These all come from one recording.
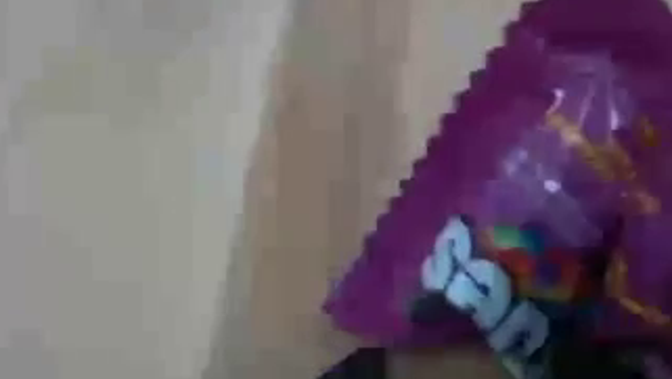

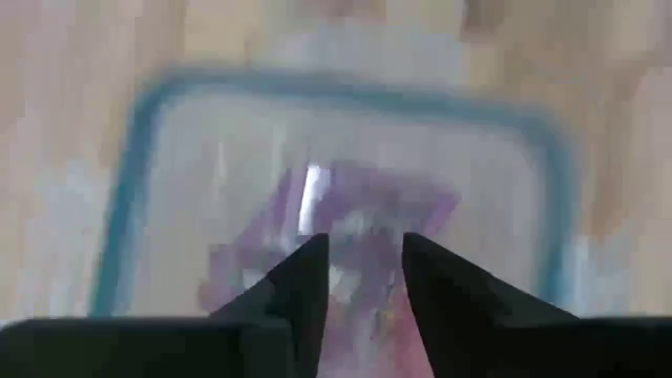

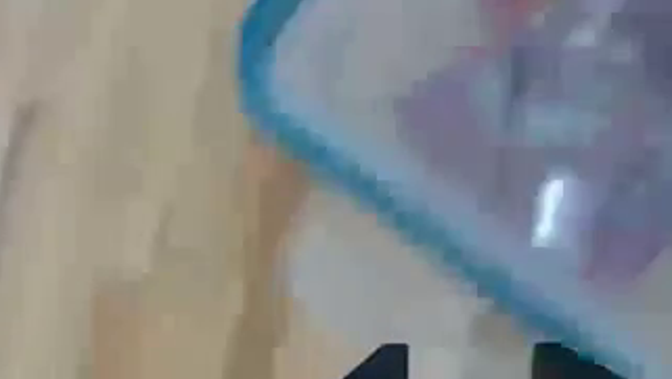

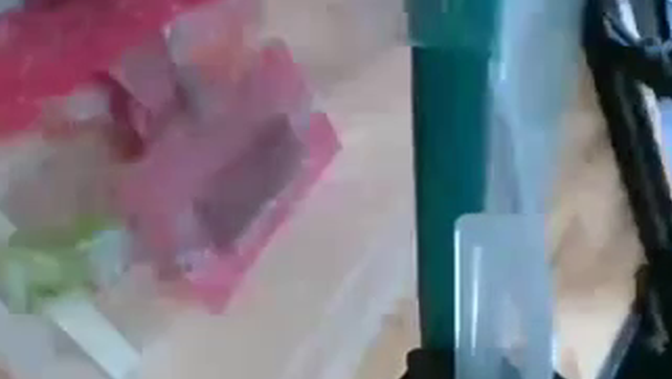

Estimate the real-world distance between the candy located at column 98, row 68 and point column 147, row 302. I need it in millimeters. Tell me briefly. It's about 98 millimeters.
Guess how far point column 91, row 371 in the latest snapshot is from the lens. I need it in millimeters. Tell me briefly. It's about 259 millimeters away.
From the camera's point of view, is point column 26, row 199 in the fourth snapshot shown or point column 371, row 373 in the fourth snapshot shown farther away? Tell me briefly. Probably point column 371, row 373 in the fourth snapshot shown.
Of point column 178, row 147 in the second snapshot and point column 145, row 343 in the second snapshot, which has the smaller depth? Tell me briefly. Point column 145, row 343 in the second snapshot is in front.
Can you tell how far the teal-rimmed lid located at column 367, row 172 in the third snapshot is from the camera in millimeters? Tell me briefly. Looks like 257 millimeters.
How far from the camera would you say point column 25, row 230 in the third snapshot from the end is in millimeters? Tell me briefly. 234 millimeters, roughly.
